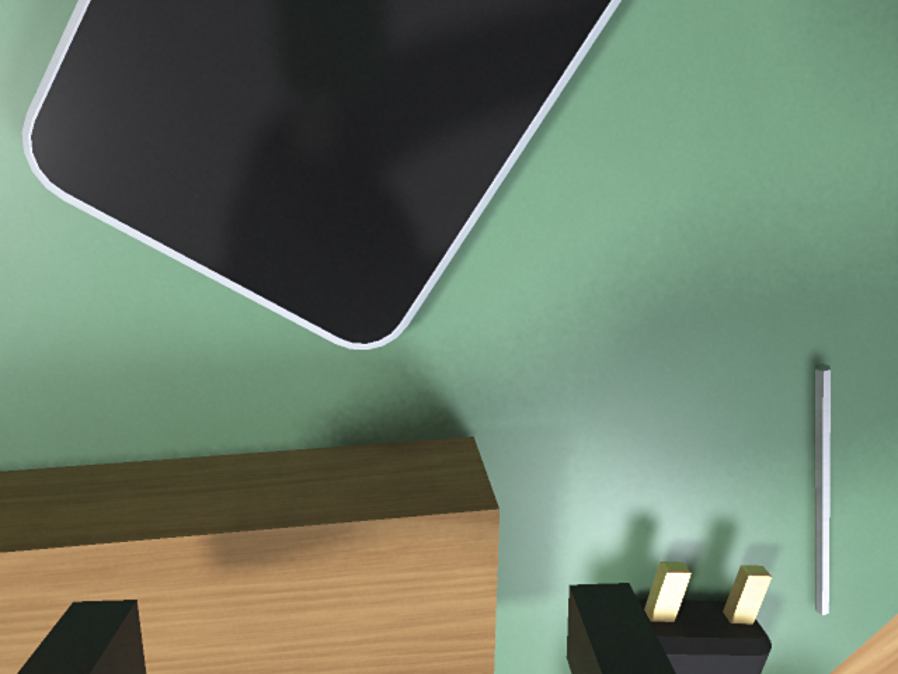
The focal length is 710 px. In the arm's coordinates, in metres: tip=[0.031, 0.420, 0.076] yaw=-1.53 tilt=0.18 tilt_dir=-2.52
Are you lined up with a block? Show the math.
Block: pixel (264, 558)
Where the gripper would land: (355, 530)
Gap right in the image ≈ -0.016 m
Gap up in the image ≈ -0.005 m
Image right, in the arm's axes = (cos(yaw), sin(yaw)) = (cos(-1.53), sin(-1.53)) = (0.041, -0.999)
Image up, in the arm's axes = (-sin(yaw), cos(yaw)) = (0.999, 0.041)
Move = gap right × image right + gap up × image up = -0.016 × (0.041, -0.999) + (-0.005) × (0.999, 0.041) = (-0.006, 0.016) m
New position = tip + move = (0.031, 0.420) + (-0.006, 0.016) = (0.025, 0.436) m
Length of the move = √((-0.006)² + 0.016²) = 0.017 m
Lined up (within 0.02 m)? 0.017 < 0.02, so yes
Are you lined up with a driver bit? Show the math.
Driver bit: pixel (822, 486)
Where the gripper would land: (355, 530)
Gap right in the image ≈ 0.116 m
Gap up in the image ≈ -0.019 m, ignoring height (the point only appears above the landing spot because of the viewpoint)
Image right, in the arm's axes = (cos(yaw), sin(yaw)) = (cos(-1.53), sin(-1.53)) = (0.041, -0.999)
Image up, in the arm's axes = (-sin(yaw), cos(yaw)) = (0.999, 0.041)
Move = gap right × image right + gap up × image up = 0.116 × (0.041, -0.999) + (-0.019) × (0.999, 0.041) = (-0.014, -0.117) m
New position = tip + move = (0.031, 0.420) + (-0.014, -0.117) = (0.017, 0.303) m
Length of the move = √((-0.014)² + (-0.117)²) = 0.118 m
Lined up (within 0.02 m)? 0.118 ≥ 0.02, so no
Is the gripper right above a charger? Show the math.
Charger: pixel (709, 622)
Where the gripper would land: (355, 530)
Gap right in the image ≈ 0.087 m
Gap up in the image ≈ -0.052 m
Image right, in the arm's axes = (cos(yaw), sin(yaw)) = (cos(-1.53), sin(-1.53)) = (0.041, -0.999)
Image up, in the arm's axes = (-sin(yaw), cos(yaw)) = (0.999, 0.041)
Move = gap right × image right + gap up × image up = 0.087 × (0.041, -0.999) + (-0.052) × (0.999, 0.041) = (-0.048, -0.089) m
New position = tip + move = (0.031, 0.420) + (-0.048, -0.089) = (-0.017, 0.331) m
Length of the move = √((-0.048)² + (-0.089)²) = 0.101 m
Lined up (within 0.02 m)? 0.101 ≥ 0.02, so no
